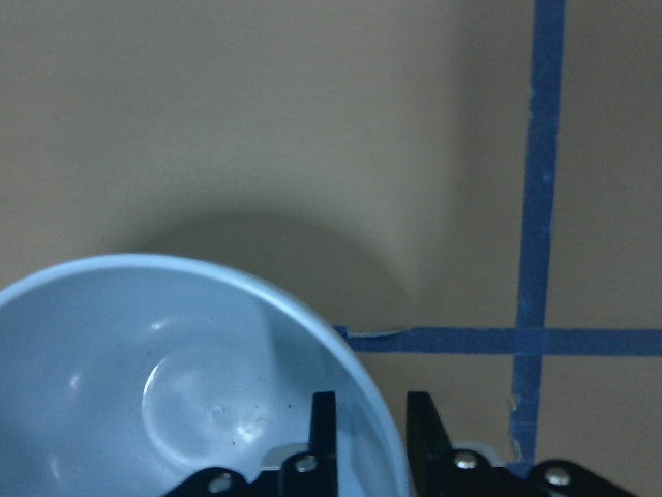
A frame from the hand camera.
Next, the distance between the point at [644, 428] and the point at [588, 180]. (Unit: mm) 98 millimeters
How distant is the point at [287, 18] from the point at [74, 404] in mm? 161 millimeters
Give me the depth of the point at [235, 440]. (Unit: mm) 187 millimeters
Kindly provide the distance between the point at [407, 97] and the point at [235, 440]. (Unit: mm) 145 millimeters
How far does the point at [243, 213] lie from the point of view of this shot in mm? 180 millimeters
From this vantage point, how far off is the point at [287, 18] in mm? 170 millimeters
